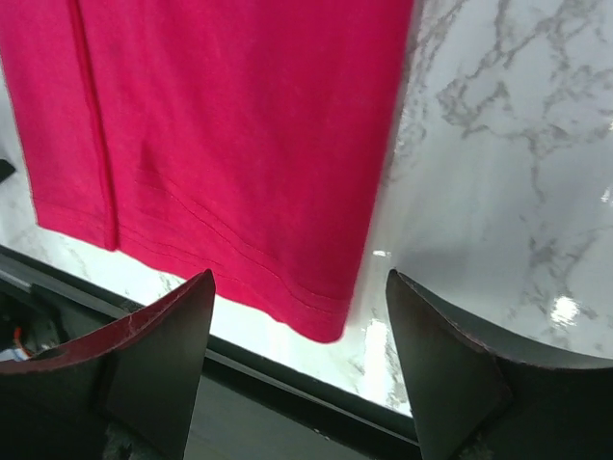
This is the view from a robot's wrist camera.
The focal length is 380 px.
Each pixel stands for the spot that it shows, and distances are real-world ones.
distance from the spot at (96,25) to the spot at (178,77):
6cm
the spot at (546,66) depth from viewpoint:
10cm
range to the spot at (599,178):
11cm
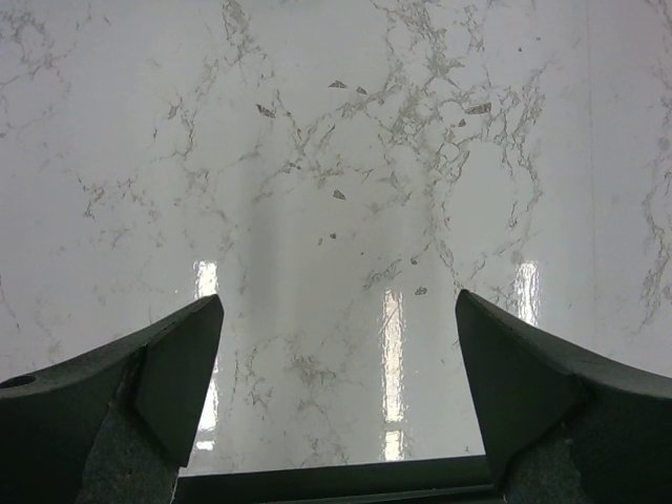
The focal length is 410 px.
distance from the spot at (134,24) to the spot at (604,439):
38cm
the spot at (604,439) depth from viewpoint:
7cm
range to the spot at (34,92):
30cm
